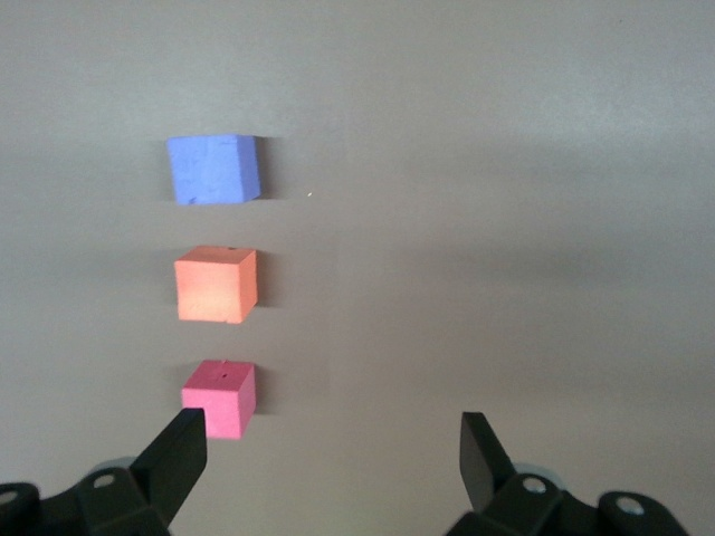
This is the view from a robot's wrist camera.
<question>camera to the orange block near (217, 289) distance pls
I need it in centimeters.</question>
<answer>41.1 cm</answer>
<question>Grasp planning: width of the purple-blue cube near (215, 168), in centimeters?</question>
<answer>7.7 cm</answer>
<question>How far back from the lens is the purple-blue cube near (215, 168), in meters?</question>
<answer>0.378 m</answer>
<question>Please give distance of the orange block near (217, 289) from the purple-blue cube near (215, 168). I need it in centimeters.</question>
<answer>11.3 cm</answer>
